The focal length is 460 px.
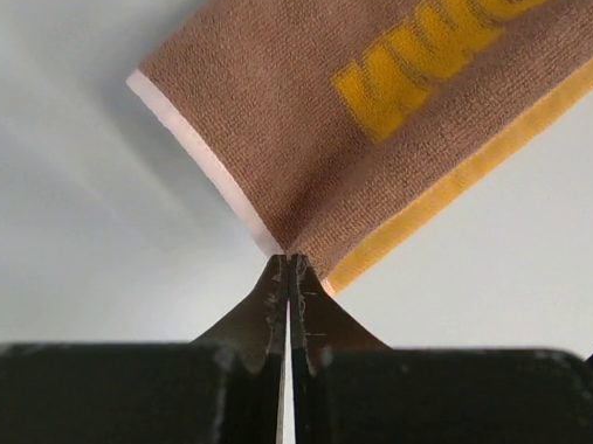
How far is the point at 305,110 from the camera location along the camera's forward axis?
0.184m

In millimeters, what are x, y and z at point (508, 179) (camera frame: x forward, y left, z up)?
(248, -115, 23)

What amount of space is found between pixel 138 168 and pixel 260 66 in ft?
0.228

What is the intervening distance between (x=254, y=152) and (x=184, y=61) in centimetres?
4.2

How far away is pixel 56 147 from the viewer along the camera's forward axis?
18.5 centimetres

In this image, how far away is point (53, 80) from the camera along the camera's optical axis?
17.5 centimetres

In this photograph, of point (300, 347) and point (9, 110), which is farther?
point (9, 110)

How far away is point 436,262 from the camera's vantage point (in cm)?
25.8

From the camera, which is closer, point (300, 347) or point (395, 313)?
point (300, 347)

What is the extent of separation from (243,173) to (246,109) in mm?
24

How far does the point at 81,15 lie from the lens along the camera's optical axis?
0.170m

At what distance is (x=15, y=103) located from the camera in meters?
0.175

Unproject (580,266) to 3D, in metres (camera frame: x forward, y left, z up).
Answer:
(0.285, -0.178, -0.028)

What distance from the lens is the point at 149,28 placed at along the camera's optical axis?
6.97 inches

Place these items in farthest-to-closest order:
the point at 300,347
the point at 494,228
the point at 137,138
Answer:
the point at 494,228 > the point at 137,138 > the point at 300,347

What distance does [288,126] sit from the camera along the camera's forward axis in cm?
18.2

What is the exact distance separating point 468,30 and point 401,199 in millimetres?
81

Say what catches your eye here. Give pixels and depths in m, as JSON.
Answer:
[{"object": "brown towel", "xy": [384, 81], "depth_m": 0.187}]
